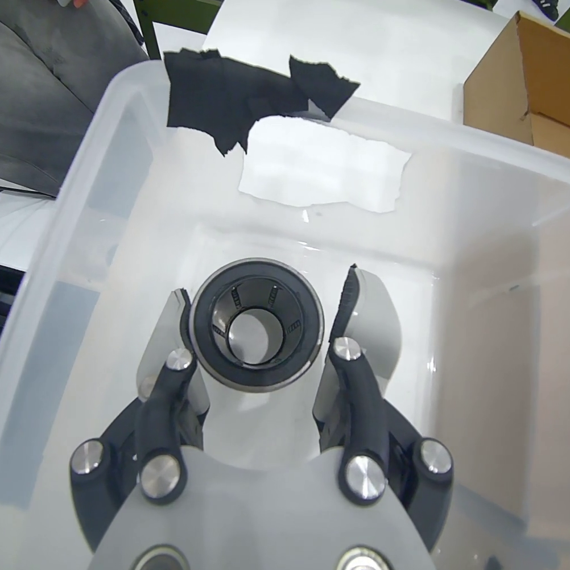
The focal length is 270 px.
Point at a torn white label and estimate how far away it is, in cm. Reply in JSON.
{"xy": [319, 164], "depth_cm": 12.1}
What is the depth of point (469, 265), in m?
0.165
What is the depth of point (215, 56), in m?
0.091
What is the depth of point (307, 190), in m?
0.141
